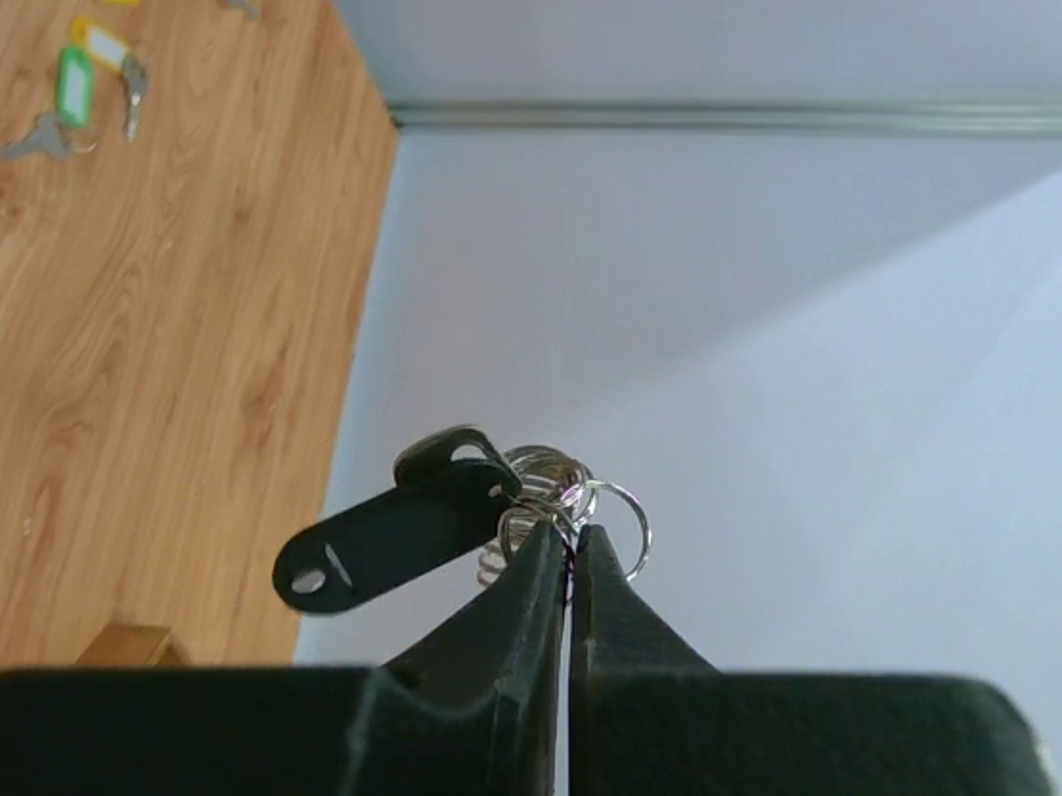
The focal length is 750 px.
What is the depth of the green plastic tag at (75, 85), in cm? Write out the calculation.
Physical size ≈ 4.8 cm
Edges: (72, 125), (79, 48)
Apparent size = √((79 − 72)² + (125 − 48)²) = 77 px
Distance = focal length × physical size / apparent size = 750 × 4.8 / 77 = 46.8 cm
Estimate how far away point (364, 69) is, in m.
0.842
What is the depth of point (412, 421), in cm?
85.2
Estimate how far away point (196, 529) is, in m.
0.588
